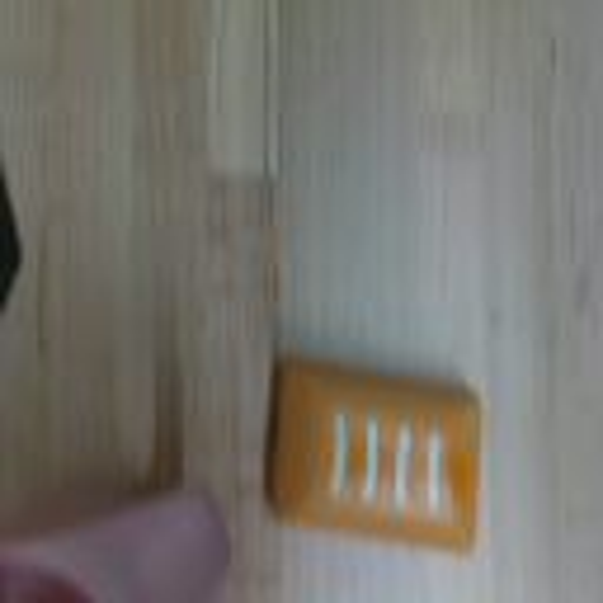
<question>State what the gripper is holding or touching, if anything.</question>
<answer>The gripper doesn't appear to be holding or touching any object.</answer>
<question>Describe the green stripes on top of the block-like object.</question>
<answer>The stripes on top of the object are white or very pale, not green.</answer>
<question>What's the camera depth reading for the spot located at x=379, y=454? Answer in a sentence.</question>
<answer>Along the camera's viewing axis, the spot located at x=379, y=454 is 25.1 cm out.</answer>
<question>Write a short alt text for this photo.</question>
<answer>A blurry close-up of an orange-brown block with four pale stripes lying on a light wooden surface.</answer>
<question>I want to know how far point x=285, y=54 is from the camera. Answer in a sentence.</question>
<answer>From the lens, point x=285, y=54 is about 27.6 cm away.</answer>
<question>Report the point-to-point distance between point x=407, y=270 and the spot located at x=379, y=454. Answer in a sentence.</question>
<answer>The distance of point x=407, y=270 from the spot located at x=379, y=454 is about 6.8 cm.</answer>
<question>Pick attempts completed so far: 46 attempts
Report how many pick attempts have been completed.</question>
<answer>46 attempts</answer>
